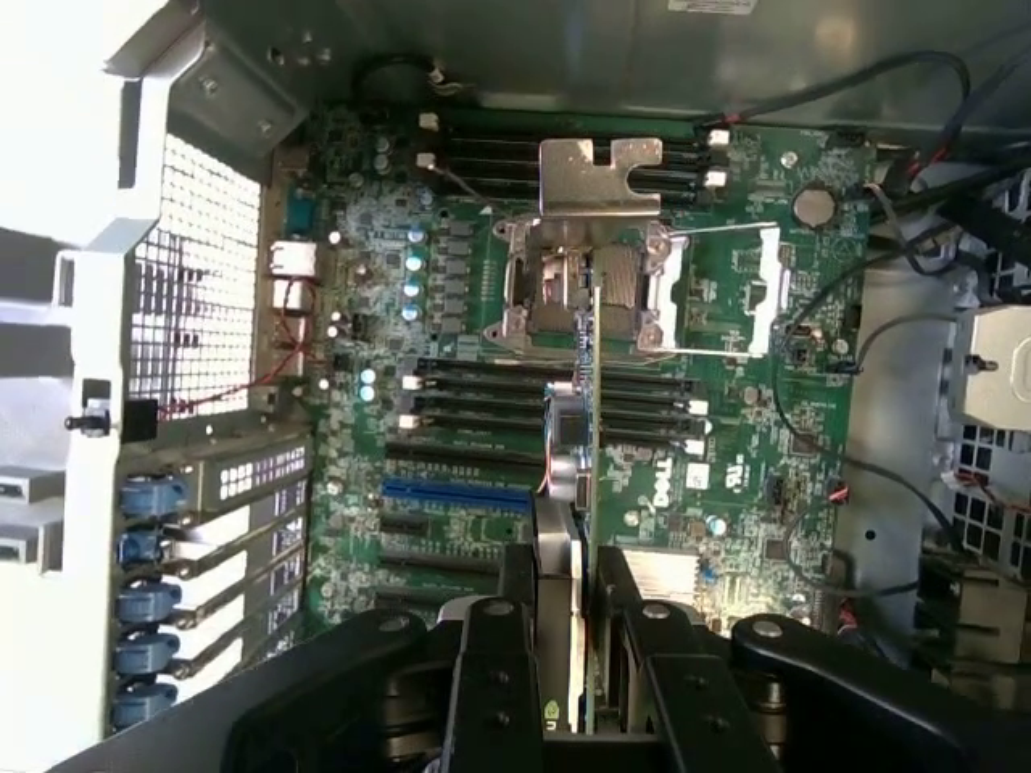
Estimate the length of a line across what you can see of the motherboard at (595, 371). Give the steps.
True span ≈ 27.8 cm
Edges: (320, 365), (843, 377)
Span in pixels = sqrt((843 - 320)^2 + (377 - 365)^2) = 523 px
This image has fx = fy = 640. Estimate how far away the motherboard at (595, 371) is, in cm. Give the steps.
Depth = focal length * true span / span in pixels = 640 * 27.8 / 523 = 34.0 cm
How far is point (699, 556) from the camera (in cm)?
33.5
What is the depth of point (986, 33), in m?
0.228
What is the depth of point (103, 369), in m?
0.202
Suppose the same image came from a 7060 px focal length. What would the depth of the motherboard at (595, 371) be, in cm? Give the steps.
Depth = focal length * true span / span in pixels = 7060 * 27.8 / 523 = 375.3 cm
